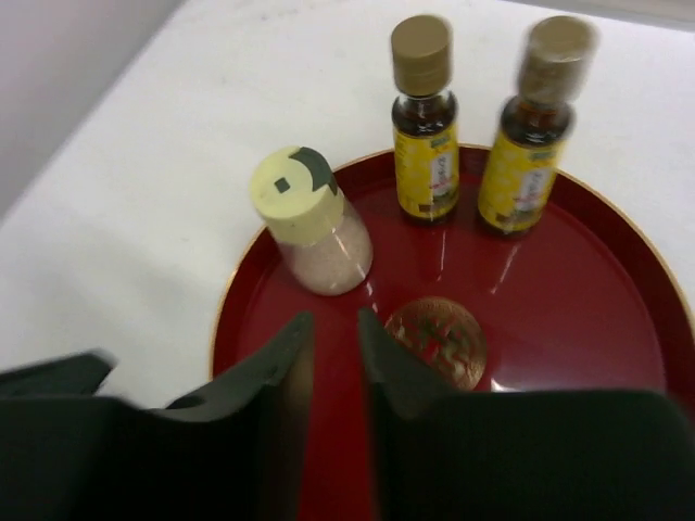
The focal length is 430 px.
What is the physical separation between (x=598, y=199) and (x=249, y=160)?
281mm

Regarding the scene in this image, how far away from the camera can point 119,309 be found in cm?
35.1

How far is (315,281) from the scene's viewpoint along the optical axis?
29.4cm

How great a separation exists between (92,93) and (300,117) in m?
0.26

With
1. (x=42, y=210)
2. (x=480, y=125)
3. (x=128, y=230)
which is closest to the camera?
(x=480, y=125)

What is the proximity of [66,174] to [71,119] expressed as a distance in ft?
0.27

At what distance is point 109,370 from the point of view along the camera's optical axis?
197 millimetres

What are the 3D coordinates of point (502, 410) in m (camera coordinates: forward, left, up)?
(0.033, -0.012, -0.011)

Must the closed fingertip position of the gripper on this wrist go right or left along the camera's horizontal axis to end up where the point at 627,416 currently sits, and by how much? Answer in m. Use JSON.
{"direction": "right", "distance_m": 0.026}

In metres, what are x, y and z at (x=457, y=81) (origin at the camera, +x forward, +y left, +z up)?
(0.375, -0.095, 0.161)

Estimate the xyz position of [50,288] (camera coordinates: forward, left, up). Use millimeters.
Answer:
(373, 264, -21)

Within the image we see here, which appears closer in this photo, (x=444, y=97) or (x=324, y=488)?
(x=444, y=97)

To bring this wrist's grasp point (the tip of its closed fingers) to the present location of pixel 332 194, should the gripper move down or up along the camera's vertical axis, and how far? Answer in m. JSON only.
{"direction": "up", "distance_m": 0.057}

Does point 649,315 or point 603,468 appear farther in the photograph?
point 649,315

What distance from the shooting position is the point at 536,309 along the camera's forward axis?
0.938ft

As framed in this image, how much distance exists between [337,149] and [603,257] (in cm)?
22.3

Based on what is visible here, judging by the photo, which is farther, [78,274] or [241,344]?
[78,274]

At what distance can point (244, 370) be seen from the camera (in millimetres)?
92

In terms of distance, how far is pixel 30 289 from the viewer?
377mm

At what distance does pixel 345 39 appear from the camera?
0.42 meters

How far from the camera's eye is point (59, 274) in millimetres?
377

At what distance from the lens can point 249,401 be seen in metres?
0.07

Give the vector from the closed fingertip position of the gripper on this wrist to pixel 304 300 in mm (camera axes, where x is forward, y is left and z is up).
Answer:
(170, 28, -7)

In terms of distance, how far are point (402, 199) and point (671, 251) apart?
186 mm

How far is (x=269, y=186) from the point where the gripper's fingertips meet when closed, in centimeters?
11.0

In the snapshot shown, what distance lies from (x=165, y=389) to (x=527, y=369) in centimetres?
25.7

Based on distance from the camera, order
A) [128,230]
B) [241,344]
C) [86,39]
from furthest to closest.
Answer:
[86,39], [128,230], [241,344]
